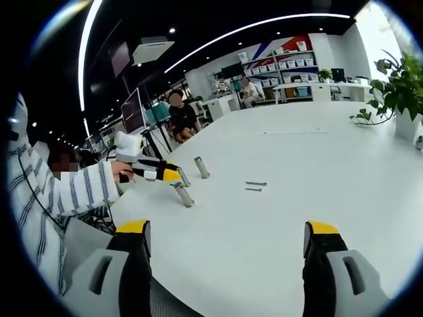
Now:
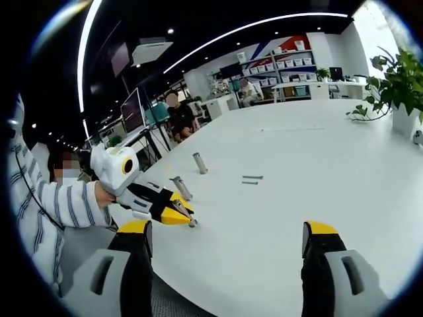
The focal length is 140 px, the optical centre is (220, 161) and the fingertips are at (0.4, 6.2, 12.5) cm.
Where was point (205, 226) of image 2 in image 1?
[206, 230]
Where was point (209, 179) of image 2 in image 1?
[211, 184]
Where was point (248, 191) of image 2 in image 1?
[251, 197]
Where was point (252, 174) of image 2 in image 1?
[256, 180]
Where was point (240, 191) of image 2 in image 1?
[243, 196]
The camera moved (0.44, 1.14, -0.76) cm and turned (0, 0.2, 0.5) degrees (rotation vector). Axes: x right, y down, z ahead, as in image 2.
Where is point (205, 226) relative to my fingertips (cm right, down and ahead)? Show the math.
Match in image 1: (206, 230)
Lens distortion: small
Without the rotation = (206, 230) rotated by (0, -0.2, -0.5) degrees = (206, 230)
Shift in y = 230 − 226 = 4 px, too small to triangulate
Estimated depth ≈ 24.3 cm
Right of the camera ≈ -2.8 cm
Down from the camera ≈ 12.3 cm
From the fingertips = (right, down, depth) − fingertips = (-2.8, 12.3, 24.3) − (0.4, 6.2, 12.5) = (-3.2, 6.1, 11.8) cm
Between the fingers? no
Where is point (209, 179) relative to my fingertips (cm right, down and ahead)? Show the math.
Match in image 1: (211, 184)
Lens distortion: small
Without the rotation = (211, 184) rotated by (0, -0.2, -0.5) degrees = (211, 184)
Shift in y = 184 − 179 = 5 px, too small to triangulate
Estimated depth ≈ 37.6 cm
Right of the camera ≈ -3.1 cm
Down from the camera ≈ 5.1 cm
From the fingertips = (right, down, depth) − fingertips = (-3.1, 5.1, 37.6) − (0.4, 6.2, 12.5) = (-3.5, -1.1, 25.1) cm
Between the fingers? no
